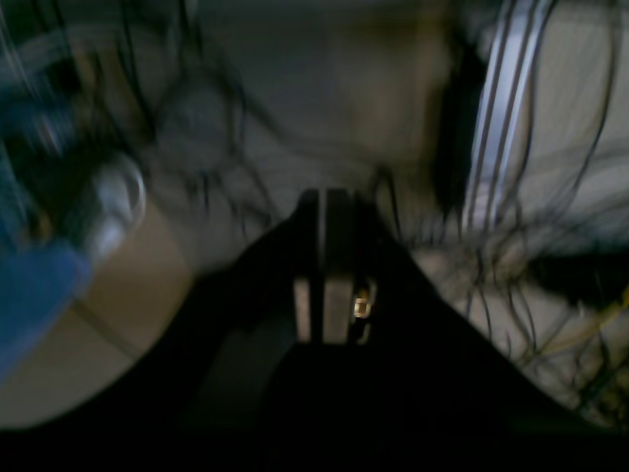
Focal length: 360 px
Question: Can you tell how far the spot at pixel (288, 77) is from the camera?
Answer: 56 centimeters

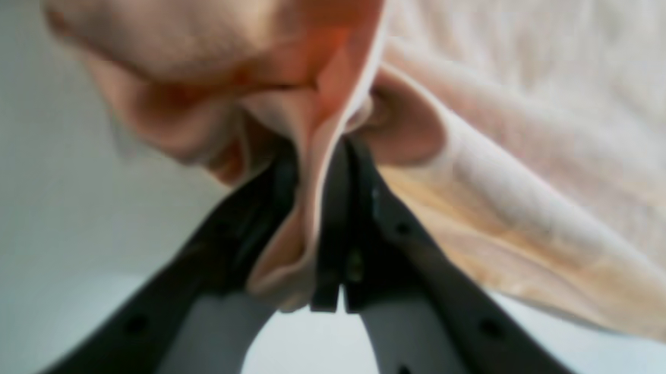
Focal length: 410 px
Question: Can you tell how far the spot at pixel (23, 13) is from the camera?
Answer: 10 centimeters

